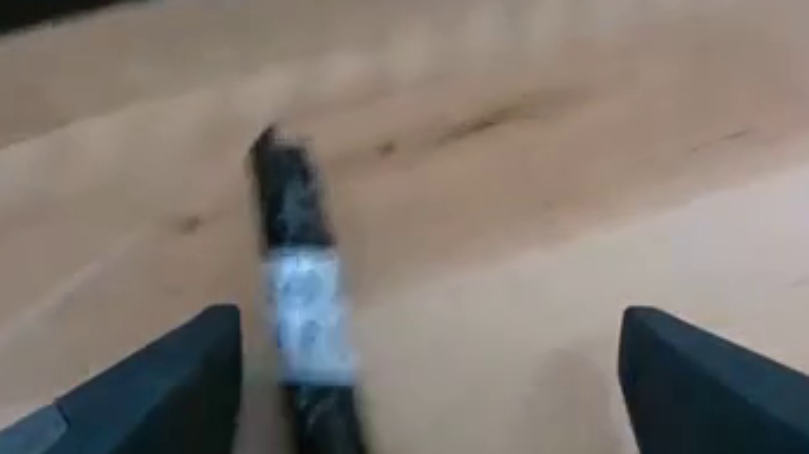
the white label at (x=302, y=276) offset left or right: 2 centimetres left
